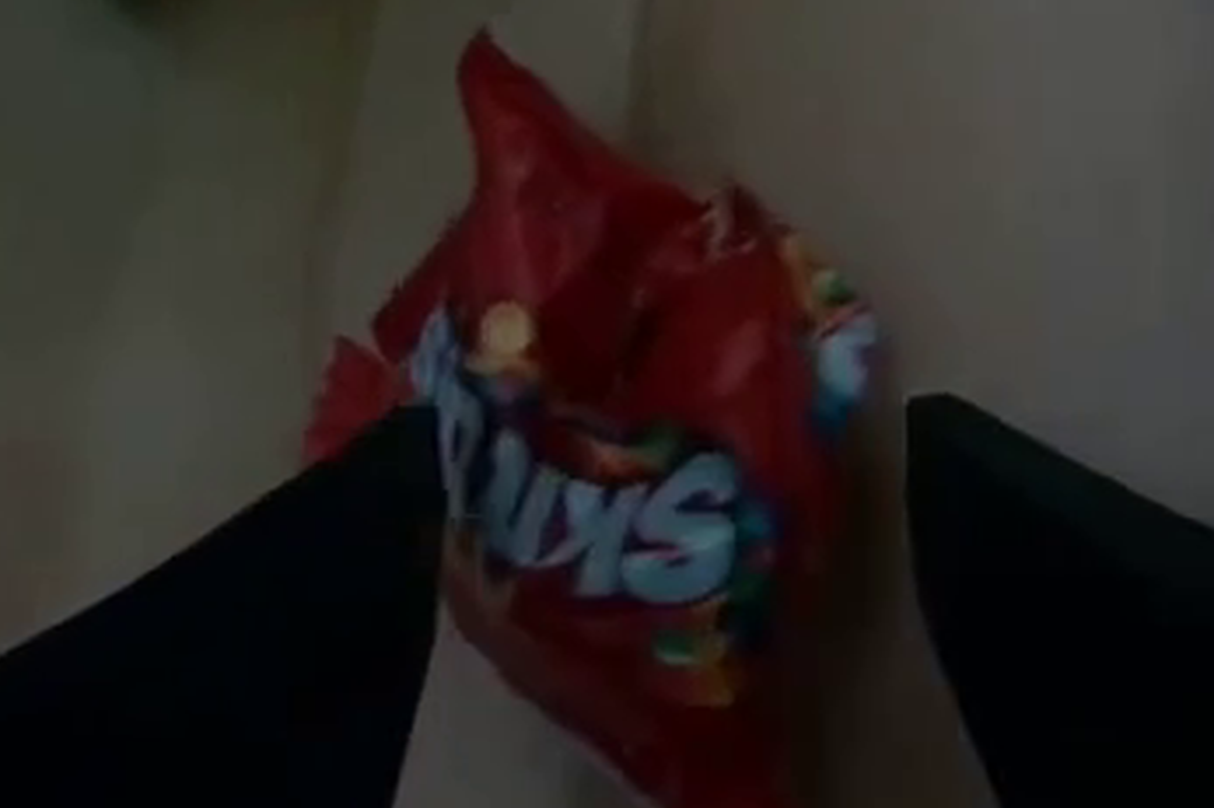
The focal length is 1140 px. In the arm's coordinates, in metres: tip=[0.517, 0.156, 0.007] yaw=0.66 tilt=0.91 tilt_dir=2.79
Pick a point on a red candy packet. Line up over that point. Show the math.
Red candy packet: at (624, 337)
Going straight down, the gripper lands at: (686, 451)
Error right in the image ≈ 0.001 m
Error up in the image ≈ 0.008 m
Image right, in the arm's axes = (cos(yaw), sin(yaw)) = (cos(0.66), sin(0.66)) = (0.790, 0.613)
Image up, in the arm's axes = (-sin(yaw), cos(yaw)) = (-0.613, 0.790)
Move = error right × image right + error up × image up = 0.001 × (0.790, 0.613) + 0.008 × (-0.613, 0.790) = (-0.004, 0.007) m
Goal = tip + move = (0.517, 0.156) + (-0.004, 0.007) = (0.513, 0.163) m
Distance to move = √((-0.004)² + 0.007²) = 0.008 m
Already lined up (within 0.02 m)? 0.008 < 0.02, so yes
